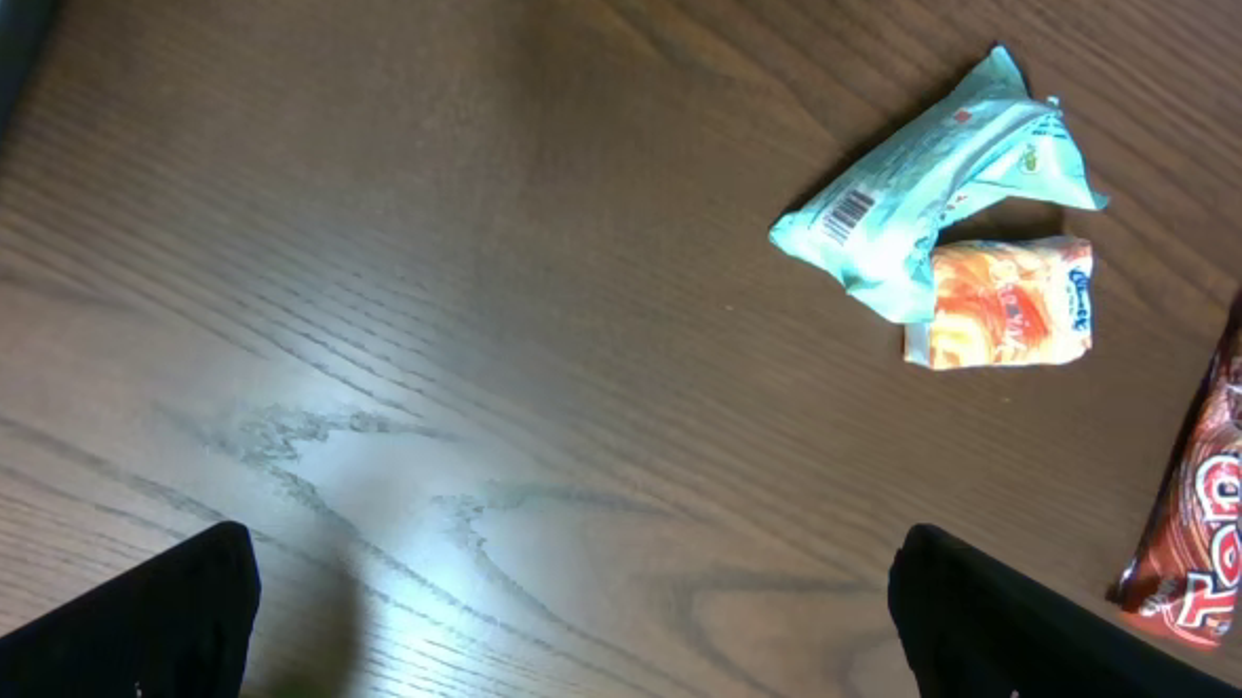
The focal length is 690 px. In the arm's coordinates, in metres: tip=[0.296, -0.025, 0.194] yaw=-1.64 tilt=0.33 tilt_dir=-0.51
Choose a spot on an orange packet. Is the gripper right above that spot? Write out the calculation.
Orange packet: pixel (1004, 302)
Spot straight below the gripper: (501, 325)
Offset right in the image ≈ 0.212 m
Offset up in the image ≈ 0.014 m
Image right, in the arm's axes = (cos(yaw), sin(yaw)) = (cos(-1.64), sin(-1.64)) = (-0.069, -0.998)
Image up, in the arm's axes = (-sin(yaw), cos(yaw)) = (0.998, -0.069)
Move = offset right * image right + offset up * image up = 0.212 * (-0.069, -0.998) + 0.014 * (0.998, -0.069) = (-0.001, -0.213) m
Target = tip + move = (0.296, -0.025) + (-0.001, -0.213) = (0.295, -0.238) m
Length of the move = sqrt((-0.001)^2 + (-0.213)^2) = 0.213 m
Lined up (within 0.02 m)? 0.213 >= 0.02, so no
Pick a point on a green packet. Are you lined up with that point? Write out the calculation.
Green packet: pixel (939, 184)
Spot straight below the gripper: (501, 325)
Offset right in the image ≈ 0.168 m
Offset up in the image ≈ 0.062 m
Image right, in the arm's axes = (cos(yaw), sin(yaw)) = (cos(-1.64), sin(-1.64)) = (-0.069, -0.998)
Image up, in the arm's axes = (-sin(yaw), cos(yaw)) = (0.998, -0.069)
Move = offset right * image right + offset up * image up = 0.168 * (-0.069, -0.998) + 0.062 * (0.998, -0.069) = (0.050, -0.172) m
Target = tip + move = (0.296, -0.025) + (0.050, -0.172) = (0.346, -0.197) m
Length of the move = sqrt(0.050^2 + (-0.172)^2) = 0.179 m
Lined up (within 0.02 m)? 0.179 >= 0.02, so no
